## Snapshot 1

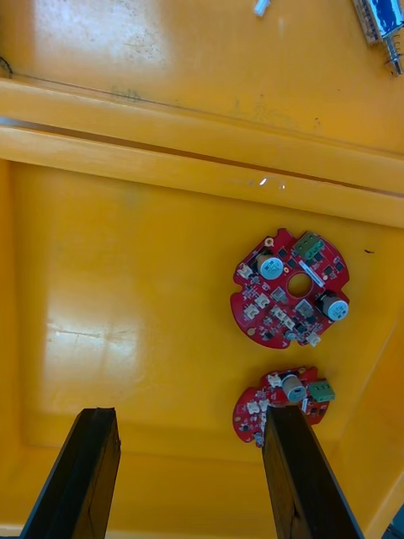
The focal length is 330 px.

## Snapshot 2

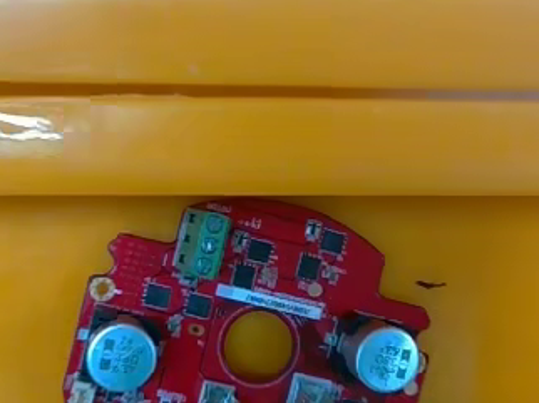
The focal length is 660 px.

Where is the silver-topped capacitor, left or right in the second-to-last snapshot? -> right
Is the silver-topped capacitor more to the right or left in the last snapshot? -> left
